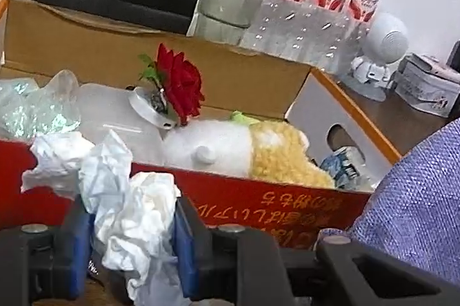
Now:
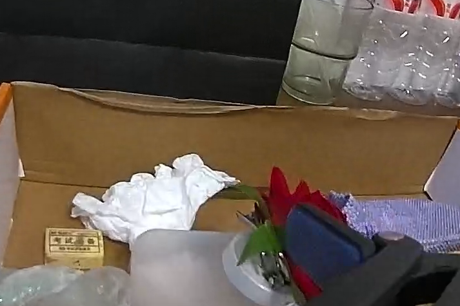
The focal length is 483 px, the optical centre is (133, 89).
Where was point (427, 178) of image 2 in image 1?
[287, 108]
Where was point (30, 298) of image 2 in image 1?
[22, 90]
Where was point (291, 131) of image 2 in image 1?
[184, 53]
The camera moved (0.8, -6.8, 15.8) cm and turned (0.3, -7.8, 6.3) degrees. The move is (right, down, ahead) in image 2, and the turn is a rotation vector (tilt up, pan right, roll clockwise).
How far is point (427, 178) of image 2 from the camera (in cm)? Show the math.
In image 1: (287, 108)
Lens distortion: too large to triangulate
Depth ≈ 32.0 cm
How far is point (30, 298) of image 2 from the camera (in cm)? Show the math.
In image 1: (22, 90)
Lens distortion: too large to triangulate
Depth ≈ 15.9 cm
